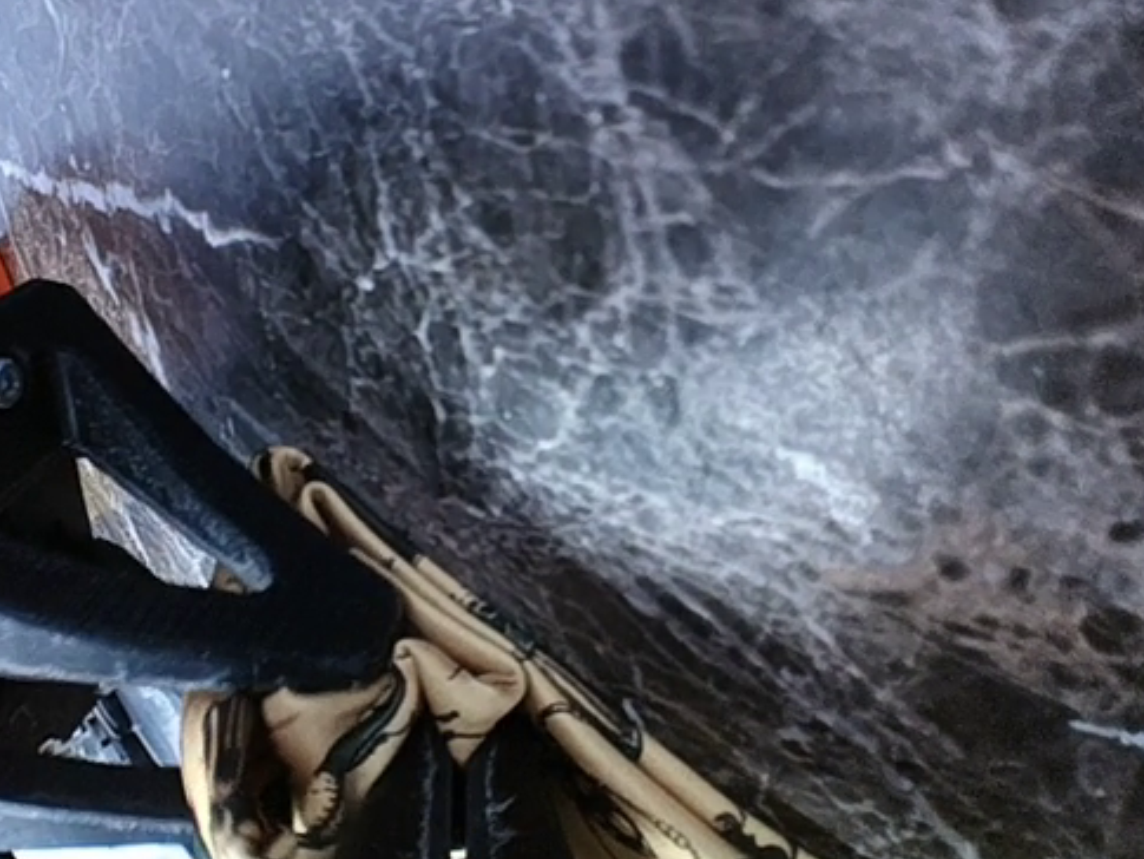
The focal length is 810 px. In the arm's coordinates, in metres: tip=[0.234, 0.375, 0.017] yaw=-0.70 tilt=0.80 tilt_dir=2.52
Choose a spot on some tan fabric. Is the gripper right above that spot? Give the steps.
Tan fabric: at (279, 768)
Where the gripper would land: (457, 744)
Gap right in the image ≈ -0.008 m
Gap up in the image ≈ 0.008 m, after correcting for the viewing angle (in raw pixels, the point is below the landing spot)
Image right, in the arm's axes = (cos(yaw), sin(yaw)) = (cos(-0.70), sin(-0.70)) = (0.765, -0.644)
Image up, in the arm's axes = (-sin(yaw), cos(yaw)) = (0.644, 0.765)
Move = gap right × image right + gap up × image up = -0.008 × (0.765, -0.644) + 0.008 × (0.644, 0.765) = (-0.001, 0.011) m
New position = tip + move = (0.234, 0.375) + (-0.001, 0.011) = (0.233, 0.386) m
Length of the move = √((-0.001)² + 0.011²) = 0.011 m
Lined up (within 0.02 m)? 0.011 < 0.02, so yes
